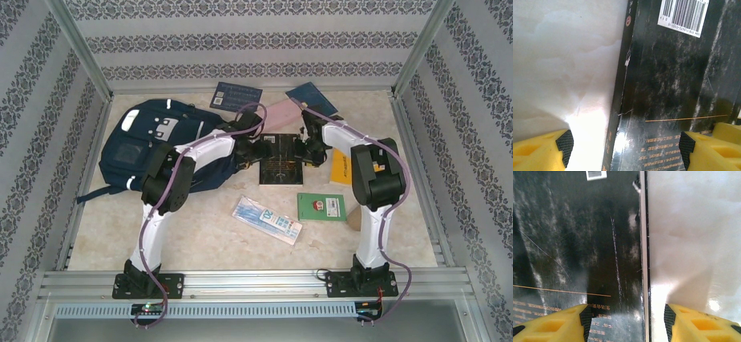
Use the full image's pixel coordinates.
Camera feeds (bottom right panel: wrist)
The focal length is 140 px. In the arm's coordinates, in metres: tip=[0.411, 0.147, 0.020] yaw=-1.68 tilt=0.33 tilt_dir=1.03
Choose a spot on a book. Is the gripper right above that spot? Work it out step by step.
Book: at (577, 242)
Going straight down, the gripper lands at: (628, 309)
Gap right in the picture ≈ -0.034 m
Gap up in the picture ≈ 0.044 m
Picture right, in the arm's axes = (cos(yaw), sin(yaw)) = (cos(-1.68), sin(-1.68)) = (-0.109, -0.994)
Picture up, in the arm's axes = (-sin(yaw), cos(yaw)) = (0.994, -0.109)
Move = gap right × picture right + gap up × picture up = -0.034 × (-0.109, -0.994) + 0.044 × (0.994, -0.109) = (0.047, 0.029) m
New position = tip + move = (0.411, 0.147) + (0.047, 0.029) = (0.458, 0.176) m
Distance to move = √(0.047² + 0.029²) = 0.055 m
Lined up (within 0.02 m)? 0.055 ≥ 0.02, so no
